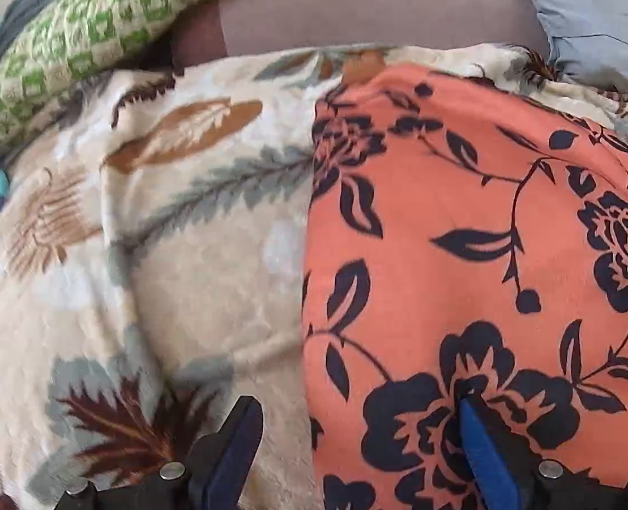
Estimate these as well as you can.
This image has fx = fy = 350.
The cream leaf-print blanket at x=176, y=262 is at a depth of 20.9 cm.
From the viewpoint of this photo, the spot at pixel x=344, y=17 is 39.1 cm away.
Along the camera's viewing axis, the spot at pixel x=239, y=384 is 15.6 cm out.
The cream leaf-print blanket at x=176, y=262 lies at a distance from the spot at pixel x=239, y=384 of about 9.4 cm.
